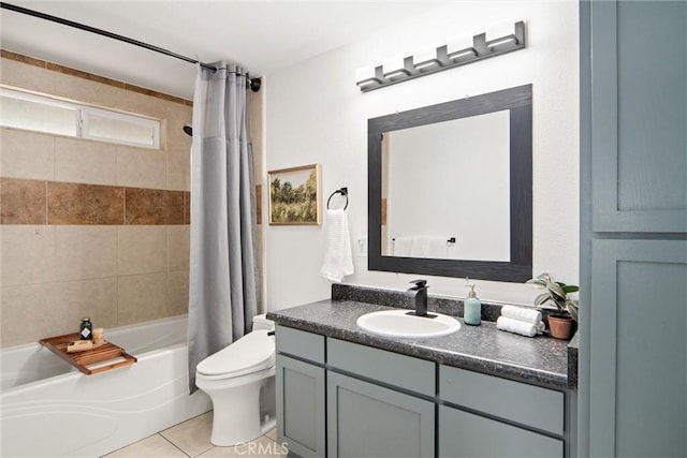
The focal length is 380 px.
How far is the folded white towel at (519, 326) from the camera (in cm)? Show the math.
Opposite edges: (496, 322), (542, 332)
Actual span ≈ 19.6 cm
Apparent span = √((542 - 496)² + (332 - 322)²) = 47 px
Distance = focal length × actual span / apparent span = 380 × 19.6 / 47 = 158.5 cm
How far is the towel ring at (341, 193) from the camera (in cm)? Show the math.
Opposite edges: (344, 186), (344, 210)
Actual span ≈ 15.1 cm
Apparent span = 210 - 186 = 24 px
Distance = focal length × actual span / apparent span = 380 × 15.1 / 24 = 239.1 cm
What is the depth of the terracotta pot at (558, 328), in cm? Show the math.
Opposite edges: (559, 314), (559, 339)
Actual span ≈ 9.9 cm
Apparent span = 339 - 314 = 25 px
Distance = focal length × actual span / apparent span = 380 × 9.9 / 25 = 150.5 cm
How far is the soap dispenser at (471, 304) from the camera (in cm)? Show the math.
Opposite edges: (470, 279), (469, 325)
Actual span ≈ 21.1 cm
Apparent span = √((470 - 469)² + (325 - 279)²) = 46 px
Distance = focal length × actual span / apparent span = 380 × 21.1 / 46 = 174.3 cm
